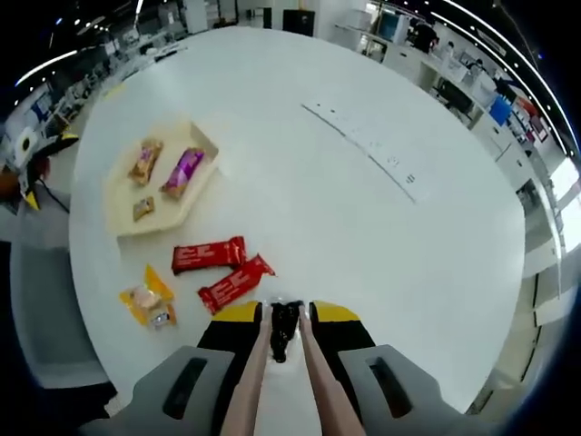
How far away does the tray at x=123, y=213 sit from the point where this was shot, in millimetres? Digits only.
225
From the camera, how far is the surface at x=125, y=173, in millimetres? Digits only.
243
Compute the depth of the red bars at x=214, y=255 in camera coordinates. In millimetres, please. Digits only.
203
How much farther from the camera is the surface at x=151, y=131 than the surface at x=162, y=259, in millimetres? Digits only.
106
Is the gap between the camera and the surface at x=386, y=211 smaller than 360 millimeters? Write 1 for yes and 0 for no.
1
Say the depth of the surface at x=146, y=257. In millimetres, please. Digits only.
207
